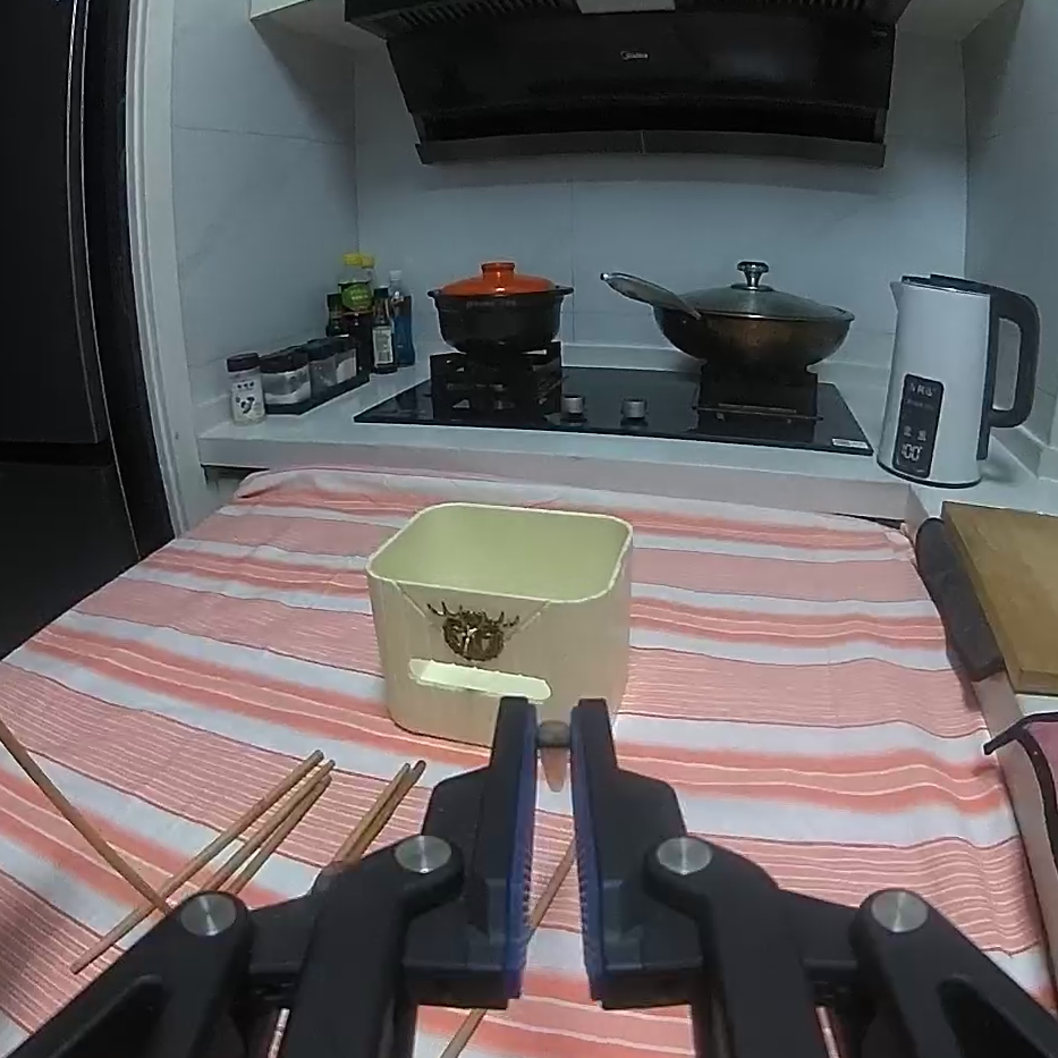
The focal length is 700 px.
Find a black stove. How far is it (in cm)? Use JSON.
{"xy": [538, 395], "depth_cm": 109.8}
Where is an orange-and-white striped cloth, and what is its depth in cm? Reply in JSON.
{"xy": [802, 707], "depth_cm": 47.8}
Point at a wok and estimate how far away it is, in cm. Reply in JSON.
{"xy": [745, 328], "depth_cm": 90.8}
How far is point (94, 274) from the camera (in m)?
0.857
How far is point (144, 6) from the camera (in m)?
0.671
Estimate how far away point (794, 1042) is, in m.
0.041
